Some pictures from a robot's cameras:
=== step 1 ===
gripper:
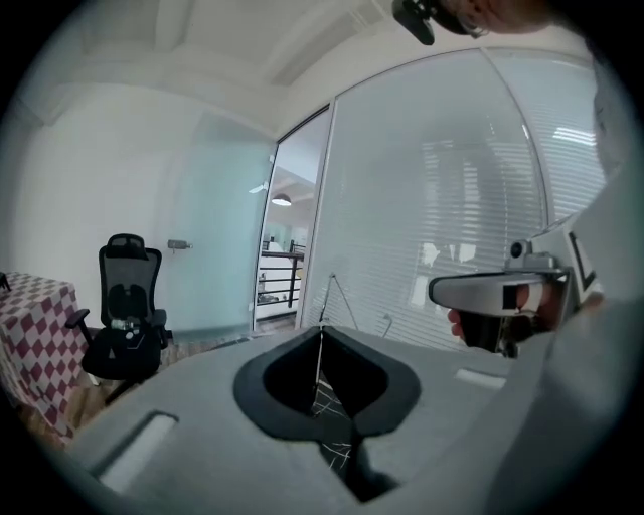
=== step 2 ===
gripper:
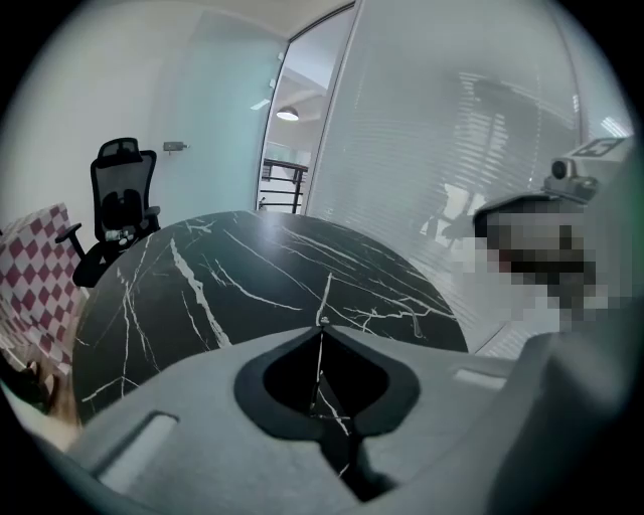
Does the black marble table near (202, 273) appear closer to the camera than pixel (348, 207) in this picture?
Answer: yes
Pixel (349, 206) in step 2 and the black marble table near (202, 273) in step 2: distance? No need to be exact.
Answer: approximately 647 millimetres
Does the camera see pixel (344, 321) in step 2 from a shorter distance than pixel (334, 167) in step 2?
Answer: yes
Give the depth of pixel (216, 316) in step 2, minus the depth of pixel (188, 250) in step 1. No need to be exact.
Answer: -988 millimetres
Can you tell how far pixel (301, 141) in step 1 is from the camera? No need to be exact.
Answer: approximately 1491 millimetres
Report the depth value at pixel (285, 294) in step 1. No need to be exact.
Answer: approximately 2456 millimetres
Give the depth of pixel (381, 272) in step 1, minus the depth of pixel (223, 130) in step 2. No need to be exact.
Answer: -359 millimetres
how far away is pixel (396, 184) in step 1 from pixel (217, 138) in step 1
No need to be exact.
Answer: approximately 1691 millimetres
